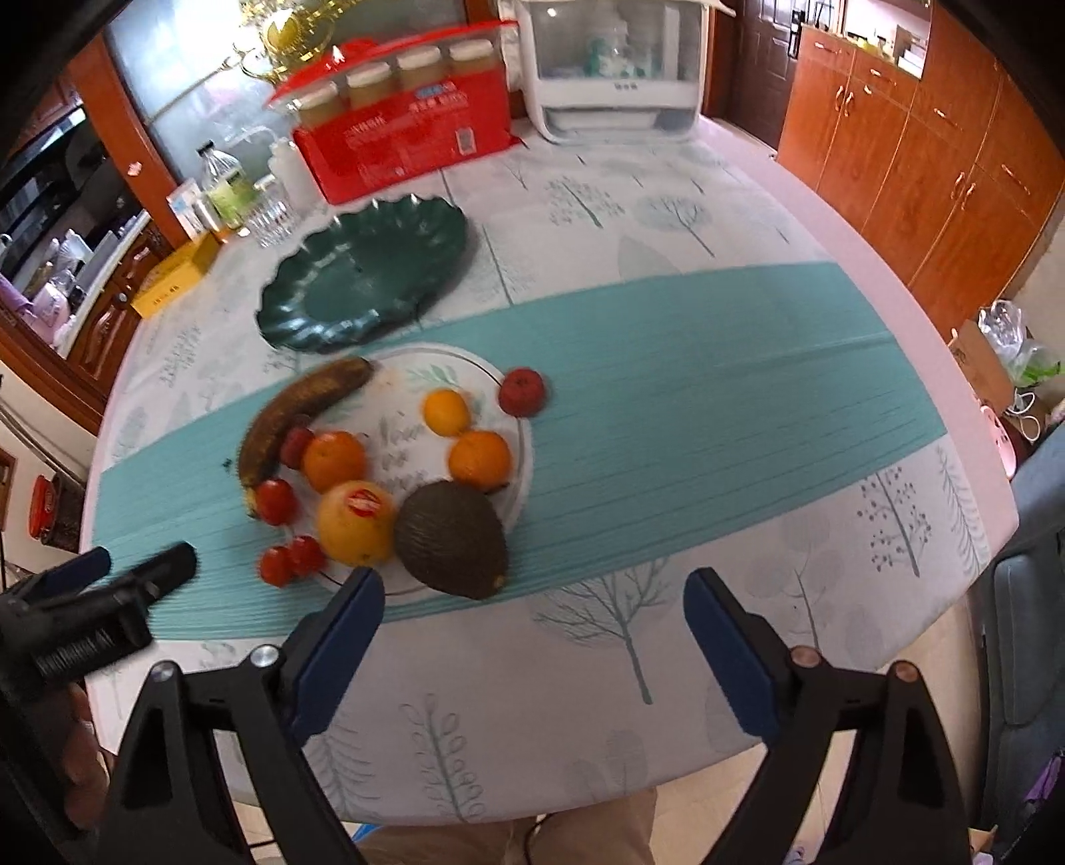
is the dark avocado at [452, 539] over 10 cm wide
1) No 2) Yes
1)

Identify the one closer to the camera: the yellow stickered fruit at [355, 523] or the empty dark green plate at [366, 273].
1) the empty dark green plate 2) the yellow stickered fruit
2)

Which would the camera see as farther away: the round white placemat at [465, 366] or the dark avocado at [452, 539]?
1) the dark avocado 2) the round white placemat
2)

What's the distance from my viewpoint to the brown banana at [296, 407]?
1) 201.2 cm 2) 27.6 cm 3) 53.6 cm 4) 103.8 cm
2)

